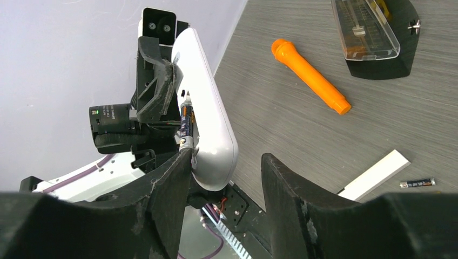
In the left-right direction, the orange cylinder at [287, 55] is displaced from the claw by 12.6 cm to the right.
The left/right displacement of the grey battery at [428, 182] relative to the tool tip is 29.1 cm to the right.
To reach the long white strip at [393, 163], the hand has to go right.
